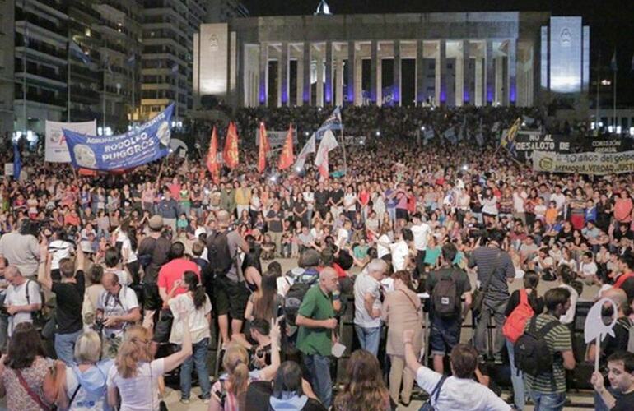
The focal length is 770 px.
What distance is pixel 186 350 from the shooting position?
5.93 m

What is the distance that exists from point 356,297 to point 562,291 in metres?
2.60

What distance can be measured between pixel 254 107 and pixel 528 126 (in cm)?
3072

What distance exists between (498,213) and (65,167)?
18596mm

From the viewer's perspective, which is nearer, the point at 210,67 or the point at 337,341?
the point at 337,341

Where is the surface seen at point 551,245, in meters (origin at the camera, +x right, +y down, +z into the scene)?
(5.00, 0.85, 16.39)

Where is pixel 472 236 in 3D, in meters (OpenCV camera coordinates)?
(3.54, 0.70, 17.50)

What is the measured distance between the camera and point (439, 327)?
8297 mm

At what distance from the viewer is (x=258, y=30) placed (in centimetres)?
7044

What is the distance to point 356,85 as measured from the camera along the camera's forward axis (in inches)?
3063

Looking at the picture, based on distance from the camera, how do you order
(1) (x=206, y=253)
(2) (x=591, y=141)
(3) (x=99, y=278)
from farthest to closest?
(2) (x=591, y=141) > (1) (x=206, y=253) > (3) (x=99, y=278)

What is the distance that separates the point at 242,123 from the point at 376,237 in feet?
144

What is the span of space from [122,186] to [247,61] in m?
49.9

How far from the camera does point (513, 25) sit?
6794 cm

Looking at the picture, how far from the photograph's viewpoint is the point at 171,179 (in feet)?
83.7

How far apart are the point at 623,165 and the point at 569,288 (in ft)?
52.4

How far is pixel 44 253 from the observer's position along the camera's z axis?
30.7 ft

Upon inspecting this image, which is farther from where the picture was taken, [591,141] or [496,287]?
[591,141]

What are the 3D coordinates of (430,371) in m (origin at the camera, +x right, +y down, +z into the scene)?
(0.80, 1.17, 5.41)

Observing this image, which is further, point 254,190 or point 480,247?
point 254,190

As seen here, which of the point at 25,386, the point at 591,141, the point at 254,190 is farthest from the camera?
the point at 591,141

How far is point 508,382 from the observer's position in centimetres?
891

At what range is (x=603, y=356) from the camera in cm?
683
